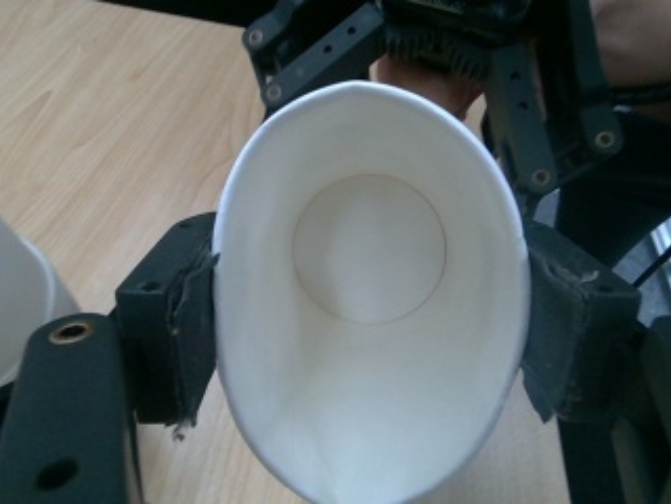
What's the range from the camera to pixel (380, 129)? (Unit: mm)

Estimated at 101mm.

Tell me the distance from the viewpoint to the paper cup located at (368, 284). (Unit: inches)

Estimated at 5.5in.

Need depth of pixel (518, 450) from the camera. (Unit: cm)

Looks like 23.5cm.

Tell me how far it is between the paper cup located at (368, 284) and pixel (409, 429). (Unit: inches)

roughly 1.9in

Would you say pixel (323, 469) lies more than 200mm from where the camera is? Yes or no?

No.

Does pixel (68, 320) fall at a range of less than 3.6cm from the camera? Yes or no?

No.

